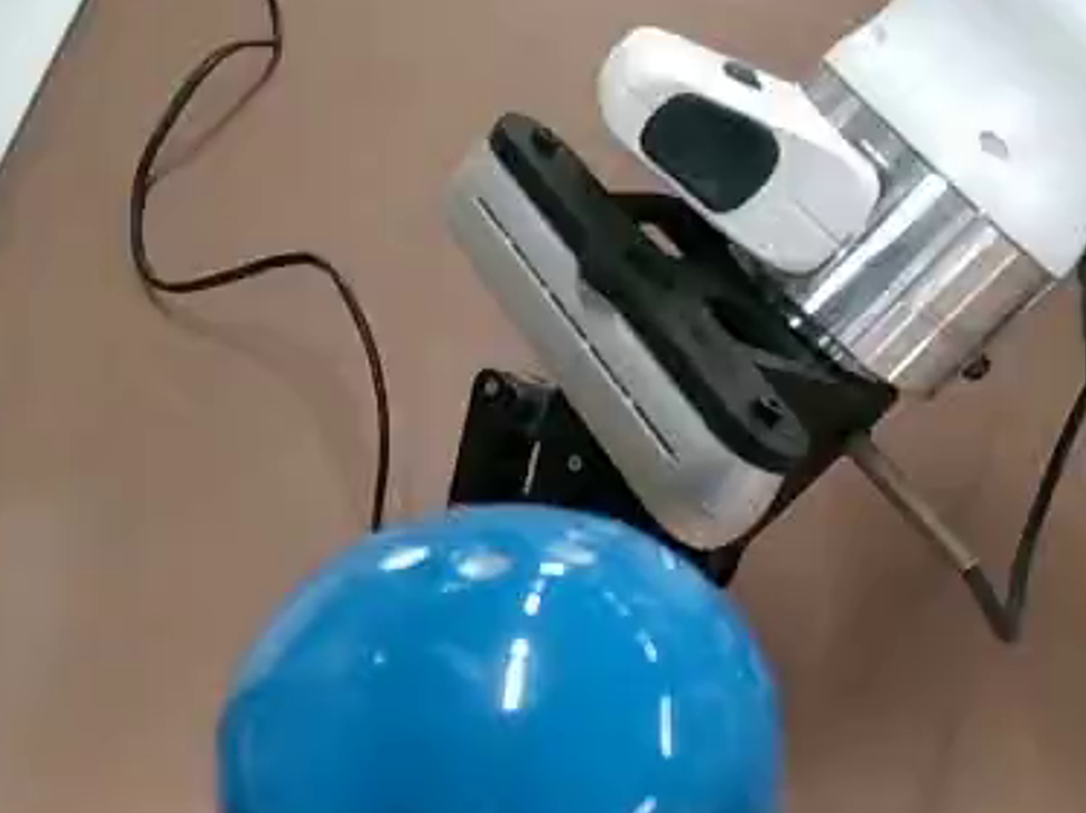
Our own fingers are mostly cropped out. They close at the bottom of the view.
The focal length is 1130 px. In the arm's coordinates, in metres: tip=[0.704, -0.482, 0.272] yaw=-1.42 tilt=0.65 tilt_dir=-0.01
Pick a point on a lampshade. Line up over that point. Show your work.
Lampshade: pixel (497, 750)
Going straight down, the gripper lands at: (555, 810)
Offset right in the image ≈ -0.009 m
Offset up in the image ≈ -0.010 m, after correcting for the viewing angle (in raw pixels, the point is above the landing spot)
Image right, in the arm's axes = (cos(yaw), sin(yaw)) = (cos(-1.42), sin(-1.42)) = (0.150, -0.989)
Image up, in the arm's axes = (-sin(yaw), cos(yaw)) = (0.989, 0.150)
Move = offset right * image right + offset up * image up = -0.009 * (0.150, -0.989) + (-0.010) * (0.989, 0.150) = (-0.011, 0.007) m
New position = tip + move = (0.704, -0.482) + (-0.011, 0.007) = (0.693, -0.475) m
Distance to move = sqrt((-0.011)^2 + 0.007^2) = 0.013 m
Lined up before the move (within 0.02 m)? 0.013 < 0.02, so yes
